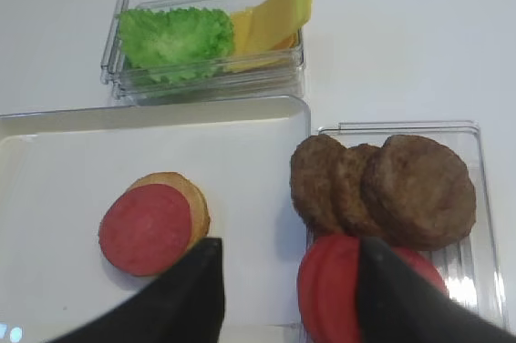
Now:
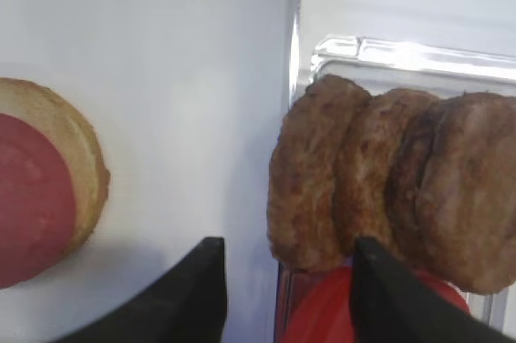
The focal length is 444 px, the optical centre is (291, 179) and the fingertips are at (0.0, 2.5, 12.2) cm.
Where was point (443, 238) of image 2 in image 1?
[388, 192]
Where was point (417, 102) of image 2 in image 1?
[374, 147]
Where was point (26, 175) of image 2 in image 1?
[169, 211]
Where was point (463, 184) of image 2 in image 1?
[396, 168]
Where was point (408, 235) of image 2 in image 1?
[375, 206]
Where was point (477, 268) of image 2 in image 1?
[415, 213]
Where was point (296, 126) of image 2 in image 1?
[303, 152]
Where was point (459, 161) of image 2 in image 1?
[389, 156]
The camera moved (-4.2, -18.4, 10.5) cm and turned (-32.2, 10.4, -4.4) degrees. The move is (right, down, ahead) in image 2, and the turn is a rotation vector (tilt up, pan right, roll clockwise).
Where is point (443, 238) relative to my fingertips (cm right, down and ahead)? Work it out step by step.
Same point in image 1: (388, 192)
Lens distortion: small
With the camera's turn undone = (388, 192) rotated by (32.2, -10.4, 4.4) degrees = (321, -74)
Disparity in y = -74 − 238 = -312 px
Pixels from centre = -74 − 179 = -253 px
Depth = (focal length × move down − pixels from centre × move ahead) / disparity = (444 × (-18.4) − (-253) × 10.5) / (-312) = (-8169.6 − (-2656.5)) / (-312) = -5513.1 / (-312) = 17.7 cm
Right of the camera = (x − centre x) × depth / focal length = (443 − 291) × 17.7 / 444 = 6.1 cm
Down from the camera = (y − centre y) × depth / focal length = (238 − 179) × 17.7 / 444 = 2.4 cm
Offset = (right, down, depth) − fingertips = (6.1, 2.4, 17.7) − (0.0, 2.5, 12.2) = (6.1, -0.1, 5.5) cm
Would the fingertips close on that exact spot? no
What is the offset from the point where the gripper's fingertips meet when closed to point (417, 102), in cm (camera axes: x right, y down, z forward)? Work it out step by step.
Same point in image 1: (374, 147)
Lens distortion: small
With the camera's turn undone = (374, 147) rotated by (32.2, -10.4, 4.4) degrees = (314, -138)
Disparity in y = -138 − 102 = -240 px
Pixels from centre = -138 − 179 = -317 px
Depth = (focal length × move down − pixels from centre × move ahead) / disparity = (444 × (-18.4) − (-317) × 10.5) / (-240) = (-8169.6 − (-3328.5)) / (-240) = -4841.1 / (-240) = 20.2 cm
Right of the camera = (x − centre x) × depth / focal length = (417 − 291) × 20.2 / 444 = 5.7 cm
Down from the camera = (y − centre y) × depth / focal length = (102 − 179) × 20.2 / 444 = -3.5 cm
Offset = (right, down, depth) − fingertips = (5.7, -3.5, 20.2) − (0.0, 2.5, 12.2) = (5.7, -6.0, 8.0) cm
Would the fingertips close on that exact spot? no
